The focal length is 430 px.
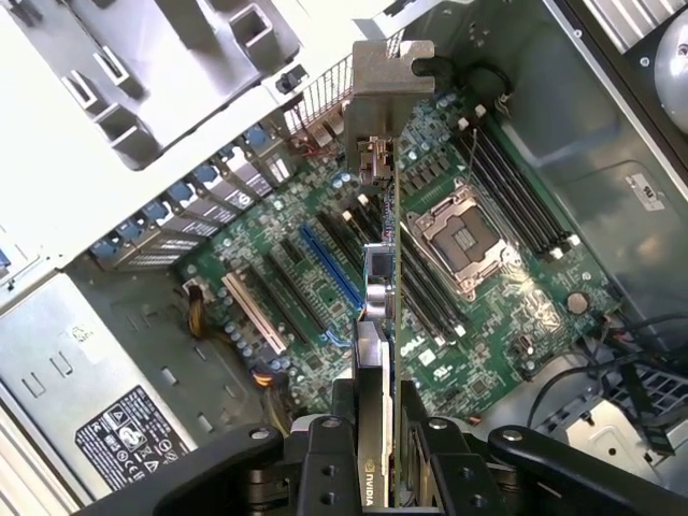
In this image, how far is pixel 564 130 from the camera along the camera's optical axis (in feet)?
1.076

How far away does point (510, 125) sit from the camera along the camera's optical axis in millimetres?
392

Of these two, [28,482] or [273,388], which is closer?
[273,388]

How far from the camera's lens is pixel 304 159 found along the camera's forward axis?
390mm

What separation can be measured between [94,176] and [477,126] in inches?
14.54

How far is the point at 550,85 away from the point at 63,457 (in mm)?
405

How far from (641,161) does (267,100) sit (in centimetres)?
24.4

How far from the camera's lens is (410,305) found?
39.4cm

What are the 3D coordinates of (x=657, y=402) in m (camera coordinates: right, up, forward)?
(0.267, -0.119, 0.358)

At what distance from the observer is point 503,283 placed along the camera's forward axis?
15.69 inches

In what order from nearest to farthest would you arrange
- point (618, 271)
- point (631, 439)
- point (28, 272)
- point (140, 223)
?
point (28, 272)
point (140, 223)
point (631, 439)
point (618, 271)

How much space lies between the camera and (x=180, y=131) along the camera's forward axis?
40.6 centimetres

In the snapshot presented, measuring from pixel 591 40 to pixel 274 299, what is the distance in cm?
30.0

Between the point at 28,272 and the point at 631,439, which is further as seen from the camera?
the point at 631,439

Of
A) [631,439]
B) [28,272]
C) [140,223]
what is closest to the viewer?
[28,272]

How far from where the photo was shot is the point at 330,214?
39.3 centimetres

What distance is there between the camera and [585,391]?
1.353ft

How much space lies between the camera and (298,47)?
1.347 ft

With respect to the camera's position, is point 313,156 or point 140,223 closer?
point 140,223

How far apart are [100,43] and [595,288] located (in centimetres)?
52.6

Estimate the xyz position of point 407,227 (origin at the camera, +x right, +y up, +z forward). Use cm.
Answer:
(5.8, 3.2, 39.1)

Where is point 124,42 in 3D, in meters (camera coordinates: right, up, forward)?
(-0.210, 0.210, 0.401)

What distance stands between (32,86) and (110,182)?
4.62 inches
